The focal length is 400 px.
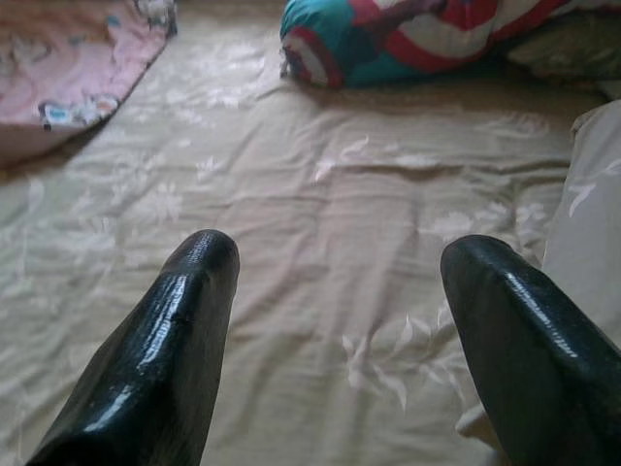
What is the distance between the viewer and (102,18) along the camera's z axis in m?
1.008

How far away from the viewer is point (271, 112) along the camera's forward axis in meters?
0.768

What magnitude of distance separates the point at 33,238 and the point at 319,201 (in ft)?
1.303

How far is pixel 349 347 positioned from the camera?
41.4cm

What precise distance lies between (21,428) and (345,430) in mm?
297

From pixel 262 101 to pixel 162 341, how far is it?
0.791m

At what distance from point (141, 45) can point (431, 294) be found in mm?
902

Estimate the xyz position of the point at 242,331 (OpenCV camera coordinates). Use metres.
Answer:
(-0.073, 0.107, 0.428)

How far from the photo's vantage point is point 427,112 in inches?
29.80

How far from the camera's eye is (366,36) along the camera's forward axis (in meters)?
0.738

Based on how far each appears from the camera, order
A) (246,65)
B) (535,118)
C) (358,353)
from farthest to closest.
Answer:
1. (246,65)
2. (535,118)
3. (358,353)

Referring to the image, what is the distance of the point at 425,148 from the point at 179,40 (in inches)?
28.56

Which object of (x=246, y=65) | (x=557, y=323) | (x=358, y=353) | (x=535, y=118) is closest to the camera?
(x=557, y=323)

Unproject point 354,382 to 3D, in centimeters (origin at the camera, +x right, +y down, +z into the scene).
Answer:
(4.5, 14.8, 38.7)

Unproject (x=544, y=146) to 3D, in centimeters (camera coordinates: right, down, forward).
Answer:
(41.1, -15.3, 67.3)

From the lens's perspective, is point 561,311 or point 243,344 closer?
point 561,311

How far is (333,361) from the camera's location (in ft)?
1.322

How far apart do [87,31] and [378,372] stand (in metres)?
1.084

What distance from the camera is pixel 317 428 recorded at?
1.175 feet

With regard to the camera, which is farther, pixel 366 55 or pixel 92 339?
pixel 366 55

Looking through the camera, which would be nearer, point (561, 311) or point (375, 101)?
point (561, 311)

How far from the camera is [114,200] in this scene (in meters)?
0.588

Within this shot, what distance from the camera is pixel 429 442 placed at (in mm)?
349
